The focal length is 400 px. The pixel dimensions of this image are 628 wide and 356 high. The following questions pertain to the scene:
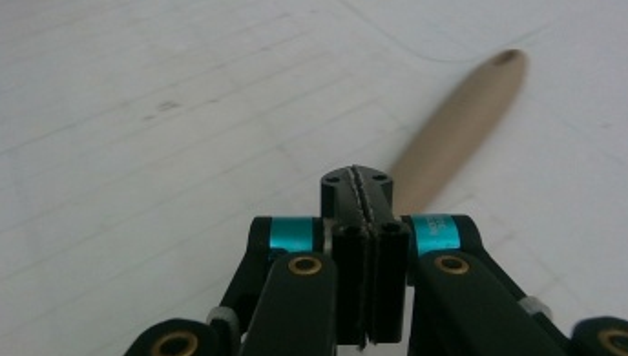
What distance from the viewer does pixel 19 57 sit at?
197 mm

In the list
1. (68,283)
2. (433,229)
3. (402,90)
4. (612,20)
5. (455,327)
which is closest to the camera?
(455,327)

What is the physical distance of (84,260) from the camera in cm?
13.3

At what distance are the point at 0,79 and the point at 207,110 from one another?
0.343ft

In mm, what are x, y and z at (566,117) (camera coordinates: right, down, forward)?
(107, -26, 168)

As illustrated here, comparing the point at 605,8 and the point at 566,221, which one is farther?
the point at 605,8

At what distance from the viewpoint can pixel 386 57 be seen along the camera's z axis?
19.2cm

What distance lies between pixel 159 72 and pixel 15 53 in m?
0.08

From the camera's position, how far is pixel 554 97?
176 millimetres

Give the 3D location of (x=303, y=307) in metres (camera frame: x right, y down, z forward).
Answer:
(-0.001, 0.018, 0.056)

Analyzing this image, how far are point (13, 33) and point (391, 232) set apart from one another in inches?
9.30

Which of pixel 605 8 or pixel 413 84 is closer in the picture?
pixel 413 84

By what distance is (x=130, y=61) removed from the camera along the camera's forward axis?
7.61 inches

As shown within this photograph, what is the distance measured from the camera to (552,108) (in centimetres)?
17.2

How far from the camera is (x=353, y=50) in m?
0.20

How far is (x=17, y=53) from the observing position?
0.20 metres

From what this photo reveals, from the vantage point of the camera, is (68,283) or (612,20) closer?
(68,283)

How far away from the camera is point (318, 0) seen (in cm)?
22.2

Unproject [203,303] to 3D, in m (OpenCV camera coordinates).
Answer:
(-0.035, 0.040, 0.124)

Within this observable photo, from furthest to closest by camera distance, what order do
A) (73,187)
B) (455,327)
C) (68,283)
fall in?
(73,187), (68,283), (455,327)

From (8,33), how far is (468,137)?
0.23 meters

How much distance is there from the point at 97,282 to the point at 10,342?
2.8 centimetres

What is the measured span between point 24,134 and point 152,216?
0.248ft
